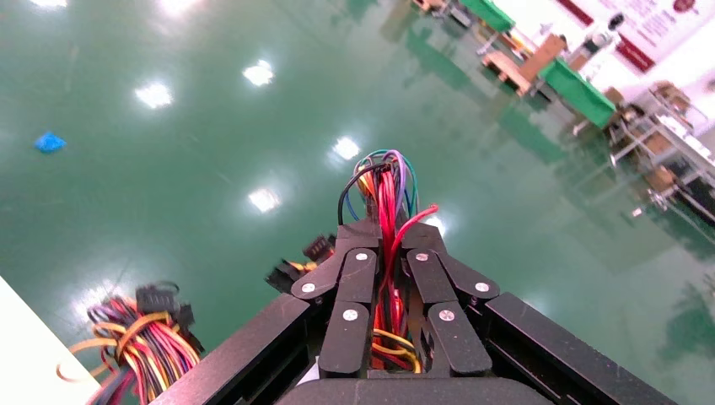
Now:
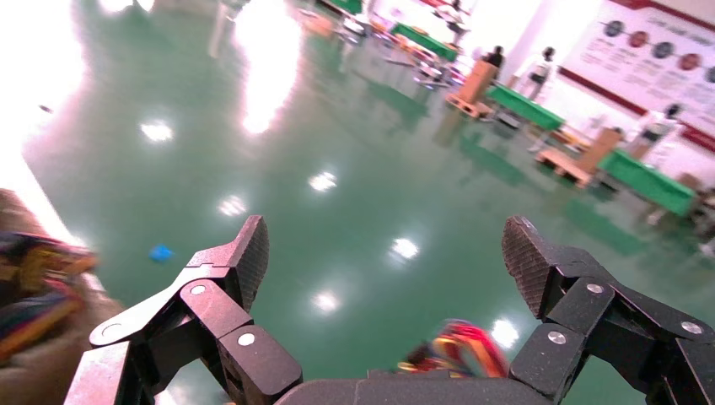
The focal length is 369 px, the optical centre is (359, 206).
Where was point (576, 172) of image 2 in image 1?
[517, 79]
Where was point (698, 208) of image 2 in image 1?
[616, 122]
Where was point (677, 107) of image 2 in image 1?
[620, 18]
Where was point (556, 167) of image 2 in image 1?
[499, 72]
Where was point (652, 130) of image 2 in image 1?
[593, 41]
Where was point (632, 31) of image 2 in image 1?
out of view
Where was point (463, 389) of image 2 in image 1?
on the gripper
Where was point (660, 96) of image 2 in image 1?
[608, 6]
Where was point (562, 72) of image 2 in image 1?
out of view
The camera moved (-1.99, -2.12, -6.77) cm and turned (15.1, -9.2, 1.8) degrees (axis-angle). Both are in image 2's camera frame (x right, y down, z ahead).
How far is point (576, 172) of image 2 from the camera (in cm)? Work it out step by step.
In image 1: (517, 79)
Lens distortion: small
Without the rotation = (517, 79) rotated by (-15.1, 9.2, -1.8) degrees = (579, 169)
Disparity in x = 579 - 576 = 3 px, too small to triangulate
Estimated depth: about 317.1 cm
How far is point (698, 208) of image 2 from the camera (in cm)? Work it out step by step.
In image 1: (616, 122)
Lens distortion: small
Without the rotation = (616, 122) rotated by (-15.1, 9.2, -1.8) degrees = (704, 206)
Disparity in x = 704 - 698 = 6 px, too small to triangulate
Estimated depth: about 327.5 cm
